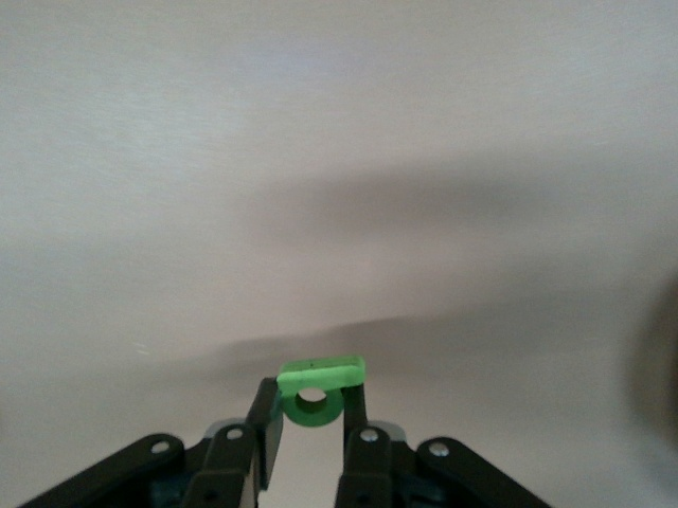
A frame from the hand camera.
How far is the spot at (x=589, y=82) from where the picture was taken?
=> approx. 0.183 m
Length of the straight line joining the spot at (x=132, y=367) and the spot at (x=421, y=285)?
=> approx. 0.153 m
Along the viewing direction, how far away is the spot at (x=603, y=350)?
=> approx. 0.212 m
